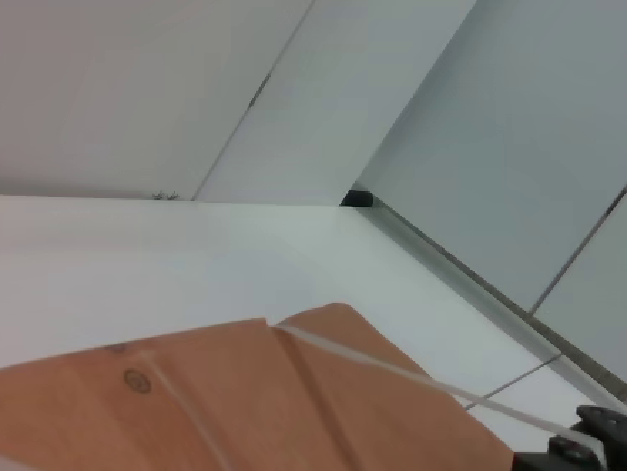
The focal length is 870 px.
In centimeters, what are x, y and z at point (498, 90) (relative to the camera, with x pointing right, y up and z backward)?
(23.6, 18.6, -111.0)

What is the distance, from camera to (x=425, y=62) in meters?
1.06

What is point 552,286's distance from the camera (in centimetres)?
108.7

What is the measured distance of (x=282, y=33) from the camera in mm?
807

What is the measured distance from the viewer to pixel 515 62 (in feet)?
3.60

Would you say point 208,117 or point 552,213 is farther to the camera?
point 552,213

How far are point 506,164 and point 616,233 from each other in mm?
159

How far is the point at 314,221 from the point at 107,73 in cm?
39.0

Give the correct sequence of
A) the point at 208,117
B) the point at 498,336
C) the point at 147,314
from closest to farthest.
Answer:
the point at 147,314, the point at 208,117, the point at 498,336

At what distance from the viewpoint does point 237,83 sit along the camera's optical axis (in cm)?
80.2

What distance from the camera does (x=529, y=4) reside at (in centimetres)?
108.5

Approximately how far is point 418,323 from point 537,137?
33.3 centimetres

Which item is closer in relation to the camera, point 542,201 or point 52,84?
point 52,84

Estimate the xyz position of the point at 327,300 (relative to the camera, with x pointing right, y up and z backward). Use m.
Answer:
(0.013, -0.061, -0.818)

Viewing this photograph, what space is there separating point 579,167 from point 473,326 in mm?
243

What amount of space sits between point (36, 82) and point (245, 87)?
237 millimetres

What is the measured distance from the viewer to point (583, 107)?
1057mm

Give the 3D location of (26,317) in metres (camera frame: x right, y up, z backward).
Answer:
(-0.176, -0.050, -0.537)

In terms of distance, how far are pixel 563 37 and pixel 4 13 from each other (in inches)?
28.26

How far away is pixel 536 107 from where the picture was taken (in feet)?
3.57

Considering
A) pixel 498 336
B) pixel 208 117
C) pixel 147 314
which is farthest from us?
pixel 498 336

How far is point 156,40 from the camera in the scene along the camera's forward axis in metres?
0.69
